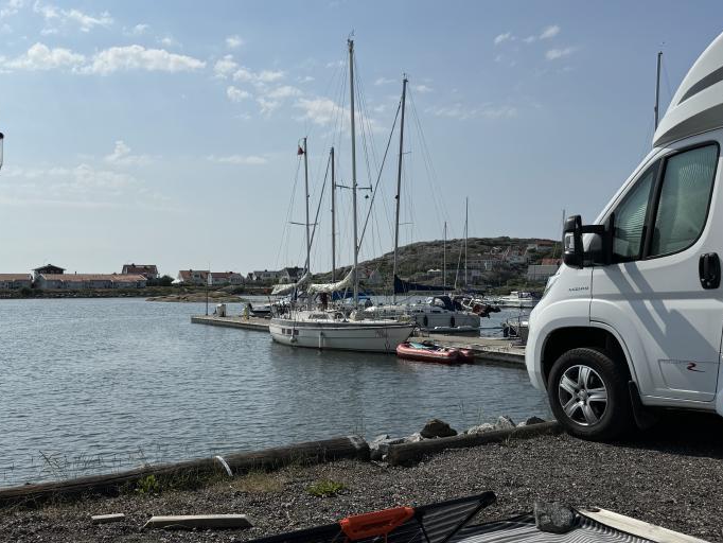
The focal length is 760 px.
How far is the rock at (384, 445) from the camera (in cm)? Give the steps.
Endpoints: (371, 459), (402, 436)
Real span: about 38.2 cm
Apparent span = sqrt((402 - 371)^2 + (459 - 436)^2) = 39 px
Distance = focal length * real span / apparent span = 760 * 38.2 / 39 = 744.4 cm
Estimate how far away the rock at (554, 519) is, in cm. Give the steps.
Endpoints: (534, 517), (575, 517)
Real span: about 27.8 cm
Apparent span = 575 - 534 = 41 px
Distance = focal length * real span / apparent span = 760 * 27.8 / 41 = 515.3 cm
